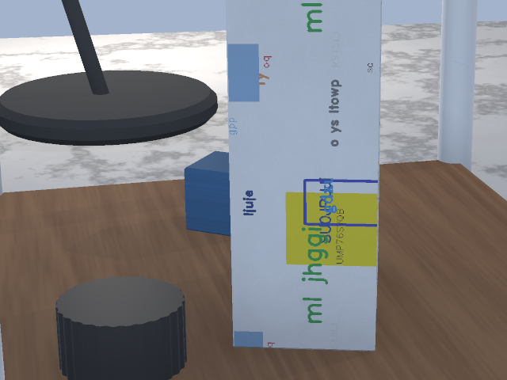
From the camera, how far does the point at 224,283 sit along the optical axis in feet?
1.97

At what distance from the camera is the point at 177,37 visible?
122.1 cm

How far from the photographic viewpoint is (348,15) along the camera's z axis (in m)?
0.48

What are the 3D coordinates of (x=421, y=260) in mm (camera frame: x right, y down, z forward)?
(83, 35, 623)

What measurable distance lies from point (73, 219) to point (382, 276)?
0.597 ft

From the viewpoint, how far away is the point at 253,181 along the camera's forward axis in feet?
1.67

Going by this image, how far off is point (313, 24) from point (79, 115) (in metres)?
0.41

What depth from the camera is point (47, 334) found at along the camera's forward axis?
0.55 m

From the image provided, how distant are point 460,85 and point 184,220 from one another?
19.5cm

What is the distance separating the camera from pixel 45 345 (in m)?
0.54

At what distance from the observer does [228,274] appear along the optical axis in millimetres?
610

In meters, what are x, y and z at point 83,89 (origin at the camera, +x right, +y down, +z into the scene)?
(-0.127, -0.075, 0.947)

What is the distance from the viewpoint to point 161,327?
496 mm

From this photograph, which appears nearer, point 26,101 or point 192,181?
point 192,181

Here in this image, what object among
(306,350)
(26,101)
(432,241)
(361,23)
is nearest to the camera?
(361,23)

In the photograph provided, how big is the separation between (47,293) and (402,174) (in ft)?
0.84

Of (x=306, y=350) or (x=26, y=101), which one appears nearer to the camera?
(x=306, y=350)
